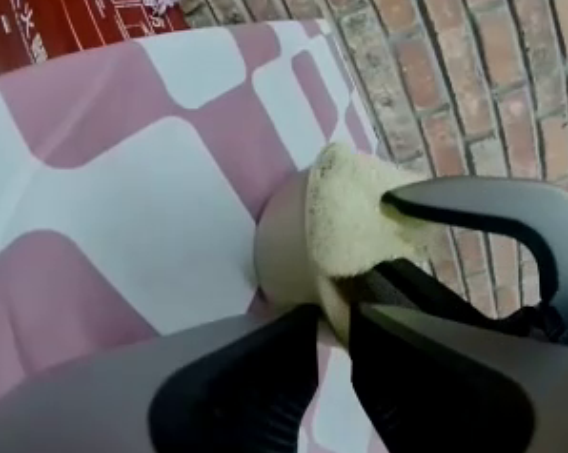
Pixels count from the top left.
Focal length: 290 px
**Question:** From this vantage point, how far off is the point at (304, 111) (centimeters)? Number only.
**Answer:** 23.3

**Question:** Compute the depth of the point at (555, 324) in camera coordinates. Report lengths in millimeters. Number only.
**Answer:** 86

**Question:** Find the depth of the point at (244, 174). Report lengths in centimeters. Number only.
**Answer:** 16.1

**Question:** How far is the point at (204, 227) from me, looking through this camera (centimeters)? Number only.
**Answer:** 13.4

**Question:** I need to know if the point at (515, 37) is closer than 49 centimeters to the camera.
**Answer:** yes

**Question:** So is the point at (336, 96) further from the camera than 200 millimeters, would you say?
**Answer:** yes

